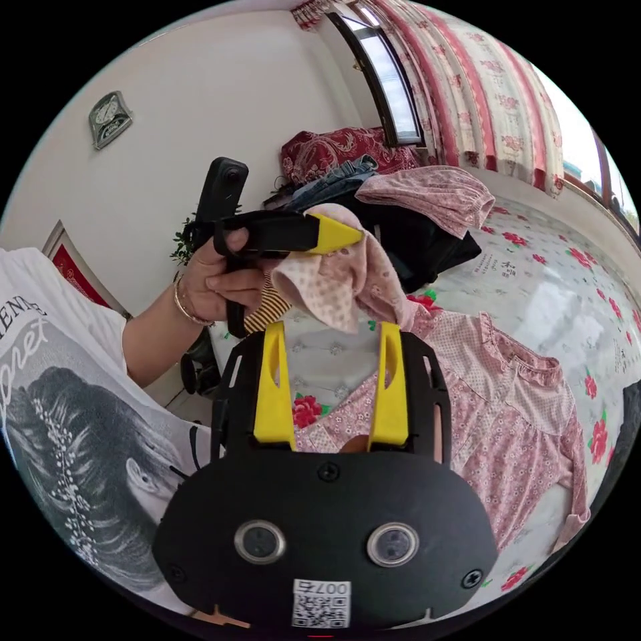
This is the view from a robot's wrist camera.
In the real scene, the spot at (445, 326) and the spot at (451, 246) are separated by 26.8 cm, point to point.
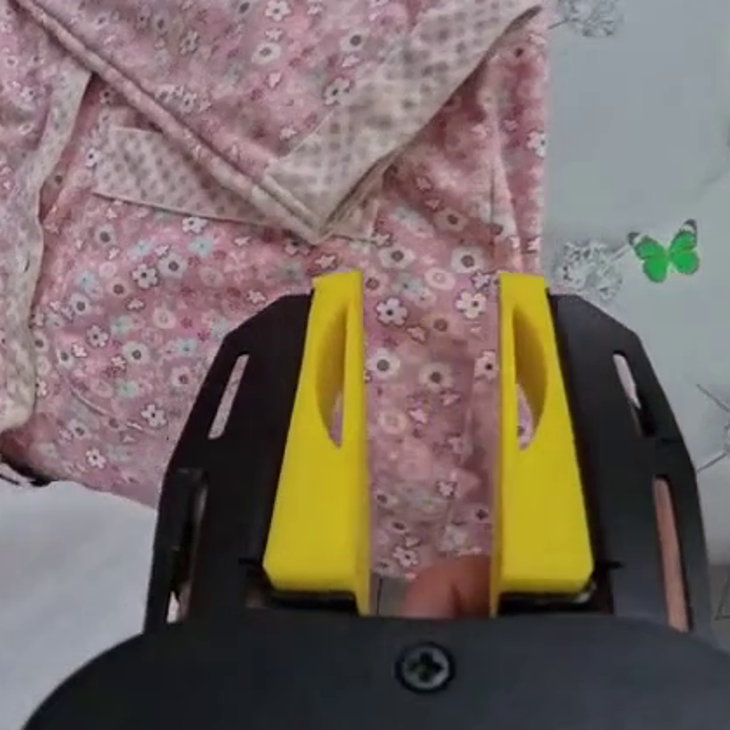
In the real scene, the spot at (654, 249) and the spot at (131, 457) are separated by 28.4 cm, point to point.
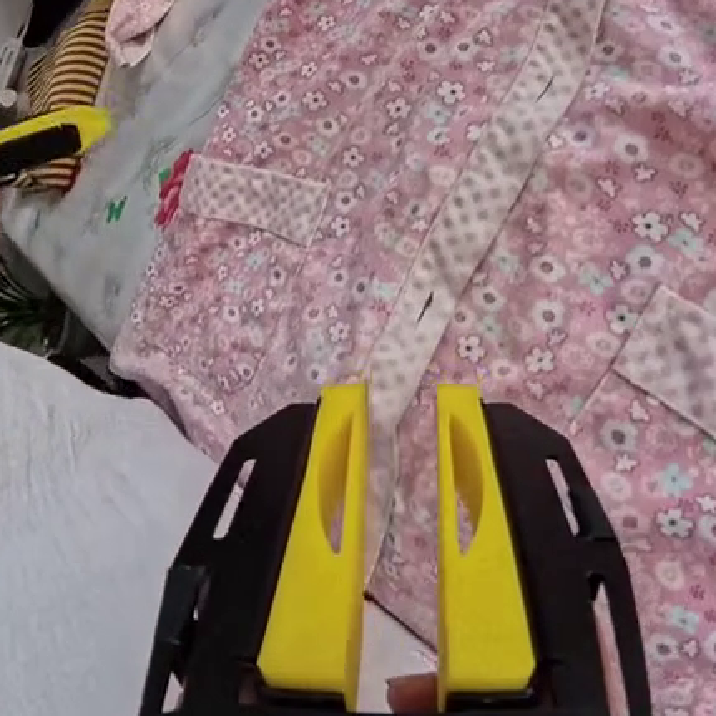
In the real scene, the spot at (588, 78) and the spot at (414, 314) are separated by 13.0 cm, point to point.
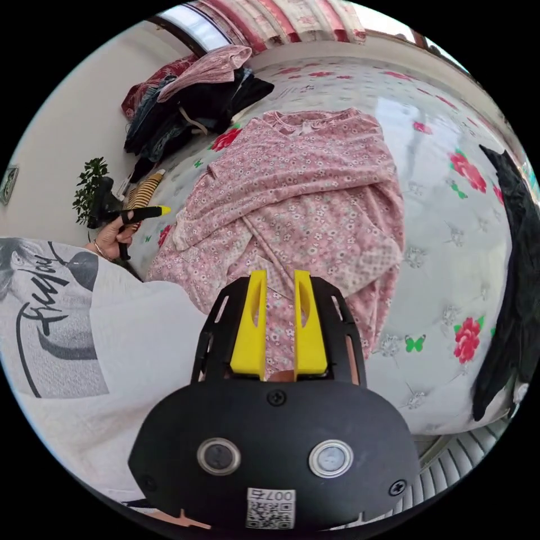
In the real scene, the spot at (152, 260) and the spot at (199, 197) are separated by 25.1 cm, point to point.
